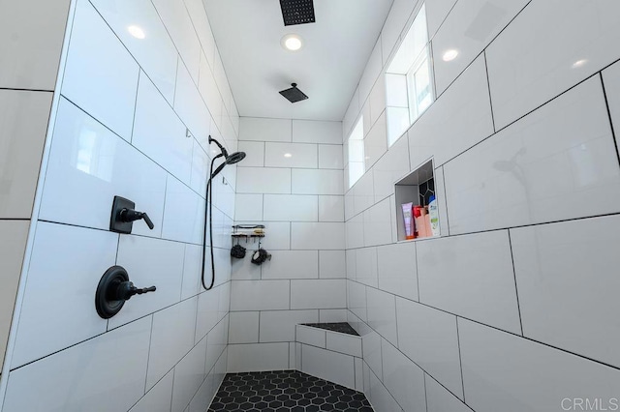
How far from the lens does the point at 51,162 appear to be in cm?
56

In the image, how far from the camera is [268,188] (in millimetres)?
2545

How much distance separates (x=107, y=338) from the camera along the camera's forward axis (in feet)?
2.44

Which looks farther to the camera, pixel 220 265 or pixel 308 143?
pixel 308 143

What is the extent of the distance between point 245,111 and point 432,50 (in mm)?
1842

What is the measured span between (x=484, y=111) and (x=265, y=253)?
1921 millimetres

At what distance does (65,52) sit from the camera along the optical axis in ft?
1.90

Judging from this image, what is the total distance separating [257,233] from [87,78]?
1796mm

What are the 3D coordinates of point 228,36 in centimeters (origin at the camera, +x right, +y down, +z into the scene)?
(-51, -106, 174)

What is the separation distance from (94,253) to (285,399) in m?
1.66

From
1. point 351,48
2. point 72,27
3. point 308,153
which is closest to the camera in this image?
point 72,27

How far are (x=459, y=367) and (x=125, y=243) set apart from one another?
1116 millimetres

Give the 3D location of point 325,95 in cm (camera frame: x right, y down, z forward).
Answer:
(13, -94, 235)

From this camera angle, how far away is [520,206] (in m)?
0.69

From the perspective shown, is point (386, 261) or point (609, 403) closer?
point (609, 403)

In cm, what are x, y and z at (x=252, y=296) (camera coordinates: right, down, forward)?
(-49, 77, 235)

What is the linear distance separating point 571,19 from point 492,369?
849 millimetres

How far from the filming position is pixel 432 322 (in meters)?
1.07

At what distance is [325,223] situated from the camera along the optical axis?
2.55m

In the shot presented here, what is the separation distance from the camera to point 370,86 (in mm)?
1902

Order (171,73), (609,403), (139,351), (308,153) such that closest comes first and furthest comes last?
(609,403), (139,351), (171,73), (308,153)

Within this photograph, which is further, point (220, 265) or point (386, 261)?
point (220, 265)

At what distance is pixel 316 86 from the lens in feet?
7.33
